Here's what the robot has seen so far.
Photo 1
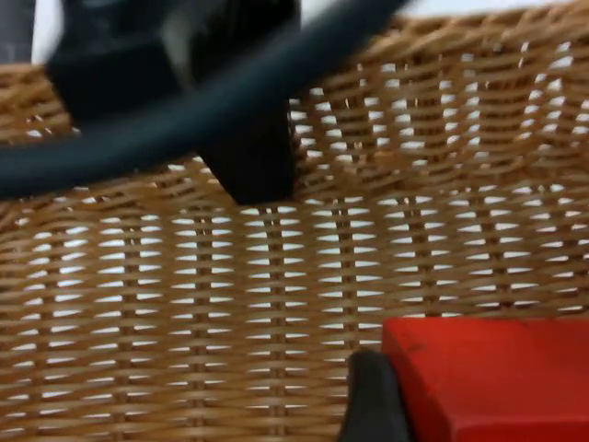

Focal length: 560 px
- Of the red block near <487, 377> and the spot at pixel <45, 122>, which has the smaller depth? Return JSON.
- {"answer": "red block near <487, 377>"}
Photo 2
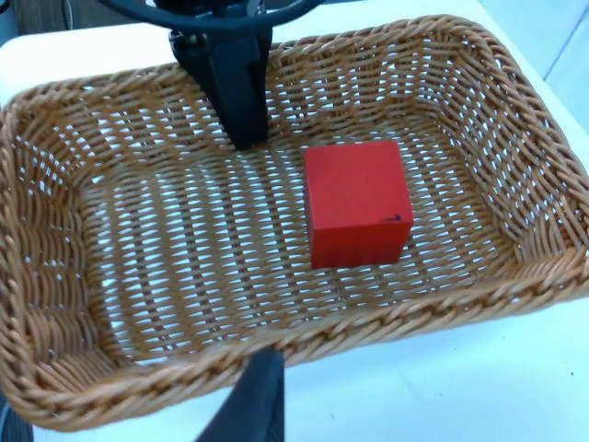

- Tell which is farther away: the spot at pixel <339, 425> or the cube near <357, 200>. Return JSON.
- {"answer": "spot at pixel <339, 425>"}
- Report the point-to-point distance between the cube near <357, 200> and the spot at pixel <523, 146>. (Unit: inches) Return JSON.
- {"answer_in": 4.4}
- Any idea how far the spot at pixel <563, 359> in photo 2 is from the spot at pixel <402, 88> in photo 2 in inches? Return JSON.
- {"answer_in": 12.9}
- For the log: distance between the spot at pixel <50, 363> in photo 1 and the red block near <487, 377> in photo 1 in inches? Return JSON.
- {"answer_in": 6.0}
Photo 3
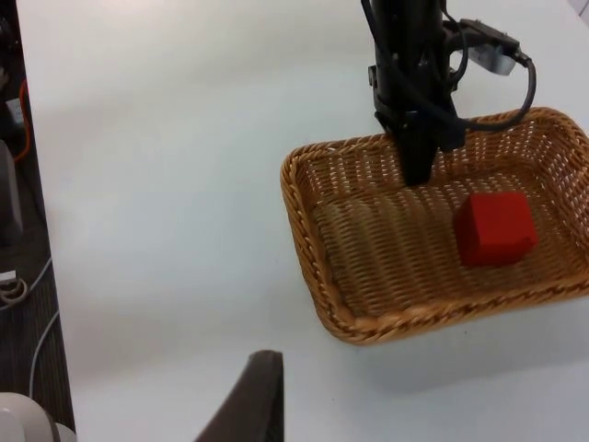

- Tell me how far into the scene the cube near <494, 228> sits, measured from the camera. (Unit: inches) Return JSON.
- {"answer_in": 18.8}
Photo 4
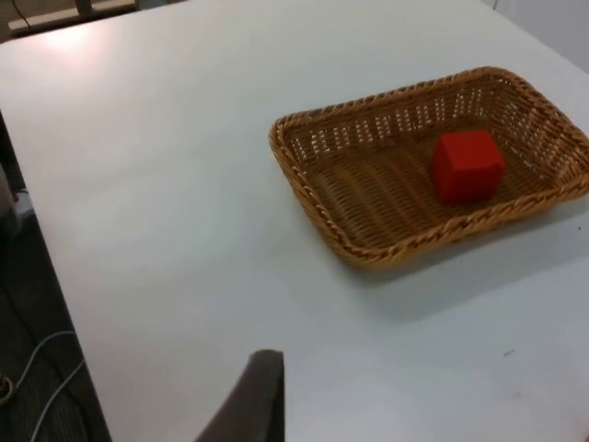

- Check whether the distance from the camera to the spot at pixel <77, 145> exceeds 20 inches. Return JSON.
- {"answer": true}
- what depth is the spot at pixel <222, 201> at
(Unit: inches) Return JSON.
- {"answer_in": 22.4}
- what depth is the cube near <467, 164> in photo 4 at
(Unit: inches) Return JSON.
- {"answer_in": 20.3}
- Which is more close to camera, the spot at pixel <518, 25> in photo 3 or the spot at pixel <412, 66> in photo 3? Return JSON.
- {"answer": "spot at pixel <412, 66> in photo 3"}
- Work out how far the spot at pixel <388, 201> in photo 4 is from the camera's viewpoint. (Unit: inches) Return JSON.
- {"answer_in": 21.9}
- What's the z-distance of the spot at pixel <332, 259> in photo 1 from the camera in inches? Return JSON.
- {"answer_in": 7.9}
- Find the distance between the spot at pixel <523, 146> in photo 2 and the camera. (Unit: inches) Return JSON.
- {"answer_in": 13.2}
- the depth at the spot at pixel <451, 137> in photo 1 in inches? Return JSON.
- {"answer_in": 7.6}
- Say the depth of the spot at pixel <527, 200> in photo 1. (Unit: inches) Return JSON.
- {"answer_in": 8.0}
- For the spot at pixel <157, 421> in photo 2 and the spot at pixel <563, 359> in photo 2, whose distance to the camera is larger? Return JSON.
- {"answer": "spot at pixel <563, 359> in photo 2"}
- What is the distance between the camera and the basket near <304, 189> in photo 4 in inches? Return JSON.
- {"answer_in": 19.5}
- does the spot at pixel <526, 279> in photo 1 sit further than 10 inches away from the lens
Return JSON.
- {"answer": false}
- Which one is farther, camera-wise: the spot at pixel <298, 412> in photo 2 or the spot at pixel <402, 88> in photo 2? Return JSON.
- {"answer": "spot at pixel <298, 412> in photo 2"}
